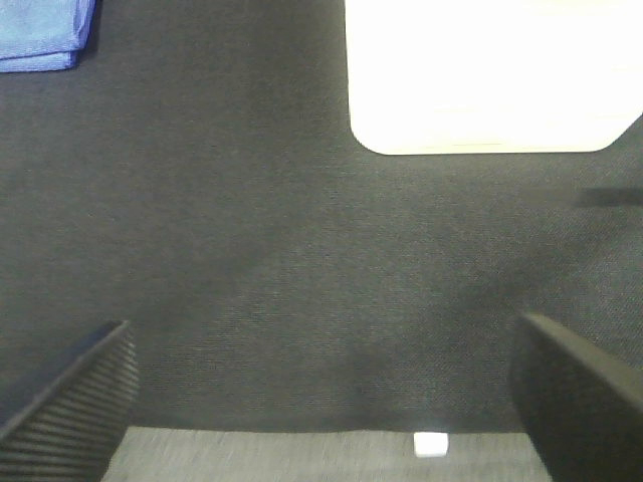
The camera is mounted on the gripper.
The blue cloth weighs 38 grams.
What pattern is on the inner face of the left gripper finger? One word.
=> Ridged
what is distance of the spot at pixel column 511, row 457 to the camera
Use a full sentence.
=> Relative to the camera, the spot at pixel column 511, row 457 sits at a depth of 29.5 centimeters.
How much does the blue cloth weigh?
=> The blue cloth weighs 38 grams.
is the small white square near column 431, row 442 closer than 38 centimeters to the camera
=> yes
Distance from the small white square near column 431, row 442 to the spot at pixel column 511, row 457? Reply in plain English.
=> Straight-line distance, the spot at pixel column 511, row 457 to the small white square near column 431, row 442: 4.6 centimeters.
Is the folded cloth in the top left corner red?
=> No, the folded cloth in the top left corner is blue.
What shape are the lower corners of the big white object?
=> Rounded
